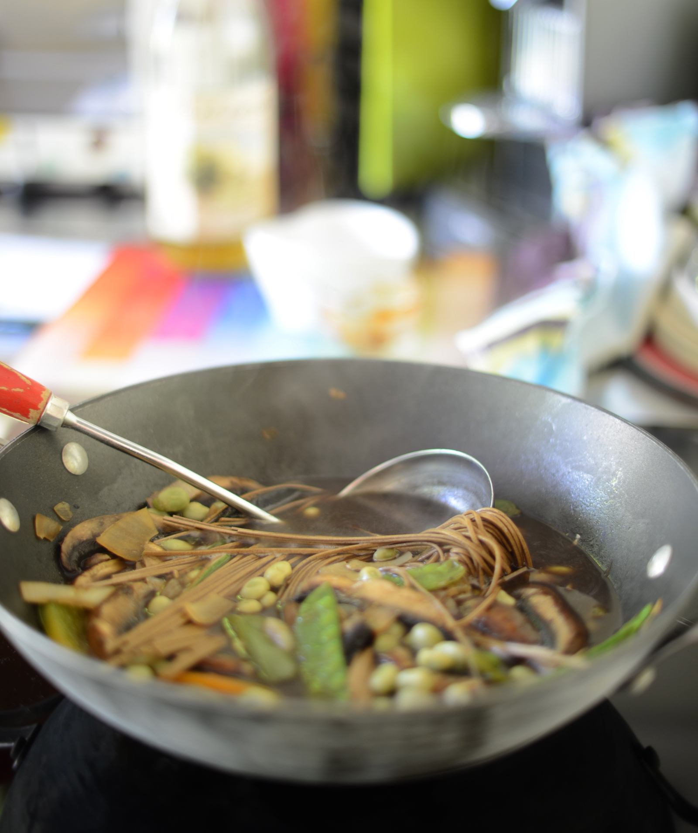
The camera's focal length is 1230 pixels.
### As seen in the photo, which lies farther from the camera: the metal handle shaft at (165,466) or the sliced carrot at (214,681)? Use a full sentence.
Measured from the camera, the farther of the metal handle shaft at (165,466) and the sliced carrot at (214,681) is the metal handle shaft.

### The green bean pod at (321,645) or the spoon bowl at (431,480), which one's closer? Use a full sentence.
Comparing how far the spoon bowl at (431,480) and the green bean pod at (321,645) are from the camera, the nearer is the green bean pod.

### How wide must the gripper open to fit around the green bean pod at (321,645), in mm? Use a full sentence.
The physical width of the green bean pod at (321,645) comes out to 17 mm.

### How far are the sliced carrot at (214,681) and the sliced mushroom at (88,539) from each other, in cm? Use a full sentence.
The 3D distance between the sliced carrot at (214,681) and the sliced mushroom at (88,539) comes to 11.9 cm.

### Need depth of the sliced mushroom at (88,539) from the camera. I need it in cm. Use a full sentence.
Seen from the camera, the sliced mushroom at (88,539) lies at a depth of 55.3 cm.

